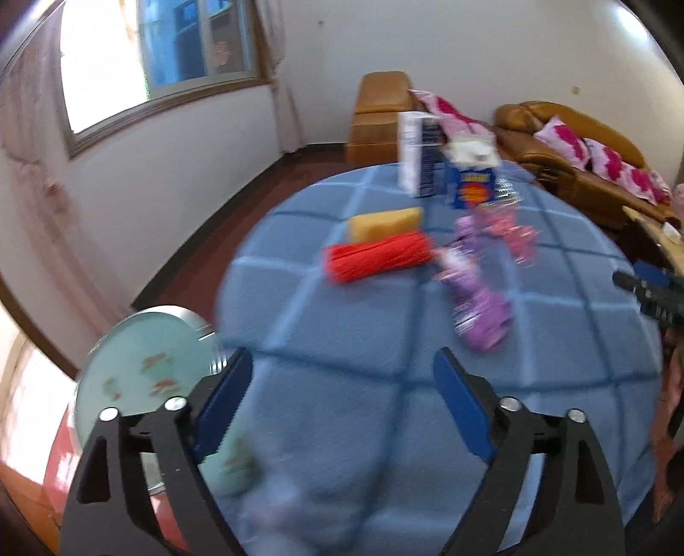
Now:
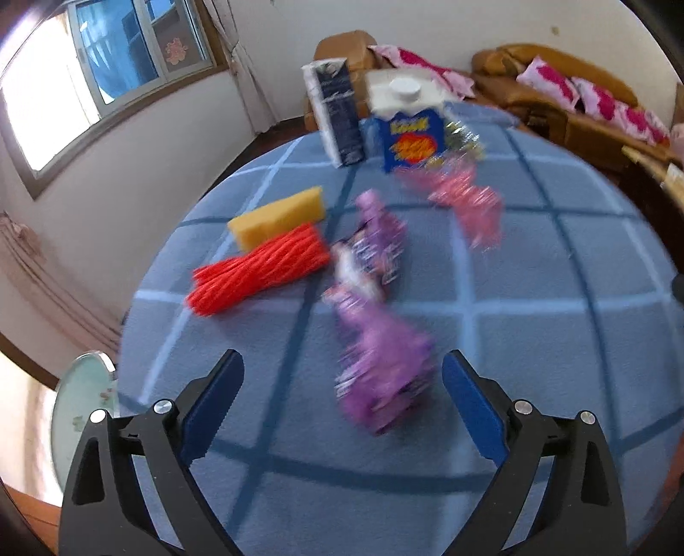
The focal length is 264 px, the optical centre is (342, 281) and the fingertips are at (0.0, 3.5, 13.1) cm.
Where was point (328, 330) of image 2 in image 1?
[438, 299]
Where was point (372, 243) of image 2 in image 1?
[469, 248]
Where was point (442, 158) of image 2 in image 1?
[494, 204]
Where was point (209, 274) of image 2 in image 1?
[342, 252]
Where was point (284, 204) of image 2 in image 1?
[396, 214]
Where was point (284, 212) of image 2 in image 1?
[399, 220]
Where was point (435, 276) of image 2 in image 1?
[496, 276]
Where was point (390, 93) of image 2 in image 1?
[468, 151]
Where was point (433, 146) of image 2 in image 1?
[488, 194]
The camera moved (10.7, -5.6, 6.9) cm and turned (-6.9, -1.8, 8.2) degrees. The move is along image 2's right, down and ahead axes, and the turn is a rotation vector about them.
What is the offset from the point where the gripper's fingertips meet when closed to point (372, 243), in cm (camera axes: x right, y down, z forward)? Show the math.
Same point in image 1: (469, 248)
Lens distortion: too large to triangulate
Depth by eye ≈ 15.7 cm
Right of the camera = (x - centre x) * depth / focal length = (372 - 342) * 15.7 / 264 = 1.8 cm
Down from the camera = (y - centre y) * depth / focal length = (243 - 281) * 15.7 / 264 = -2.3 cm
From the fingertips = (right, down, depth) - fingertips = (1.8, -2.3, 15.7) - (0.0, 3.5, 13.1) = (1.8, -5.8, 2.6) cm
Between the fingers? no
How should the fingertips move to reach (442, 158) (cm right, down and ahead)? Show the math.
Same point in image 1: (494, 204)
Lens distortion: too large to triangulate
Depth by eye ≈ 25.5 cm
Right of the camera ≈ 11.1 cm
Down from the camera ≈ -13.6 cm
From the fingertips = (right, down, depth) - fingertips = (11.1, -13.6, 25.5) - (0.0, 3.5, 13.1) = (11.1, -17.1, 12.4) cm
Between the fingers? no
